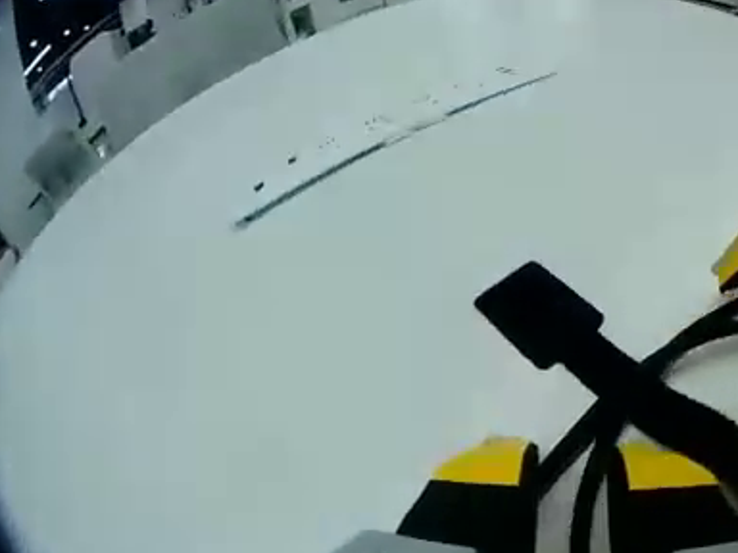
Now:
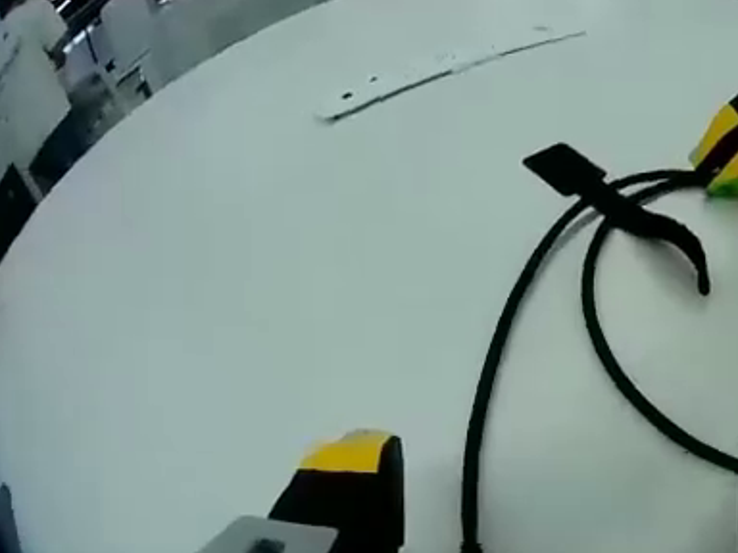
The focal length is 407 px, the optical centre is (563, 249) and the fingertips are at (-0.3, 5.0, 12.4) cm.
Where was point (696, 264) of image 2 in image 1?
out of view
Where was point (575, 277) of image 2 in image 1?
[562, 529]
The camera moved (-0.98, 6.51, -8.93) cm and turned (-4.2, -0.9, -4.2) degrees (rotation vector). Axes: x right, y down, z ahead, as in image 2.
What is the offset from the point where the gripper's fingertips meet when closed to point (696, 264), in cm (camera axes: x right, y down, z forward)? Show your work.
In image 1: out of view, so can't triangulate
Estimated depth: about 19.6 cm
Right of the camera: about 6.7 cm
Down from the camera: about 0.7 cm
From the fingertips = (right, down, depth) - fingertips = (6.7, 0.7, 19.6) - (-0.3, 5.0, 12.4) = (7.0, -4.3, 7.2) cm
Would closing now pinch that exact spot? no
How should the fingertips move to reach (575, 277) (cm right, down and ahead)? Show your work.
In image 1: (562, 529)
Lens distortion: too large to triangulate
Estimated depth: about 20.1 cm
Right of the camera = (x - centre x) * depth / focal length = (575 - 563) * 20.1 / 407 = 0.6 cm
Down from the camera = (y - centre y) * depth / focal length = (277 - 249) * 20.1 / 407 = 1.4 cm
From the fingertips = (right, down, depth) - fingertips = (0.6, 1.4, 20.1) - (-0.3, 5.0, 12.4) = (0.9, -3.6, 7.7) cm
Would closing now pinch that exact spot? no
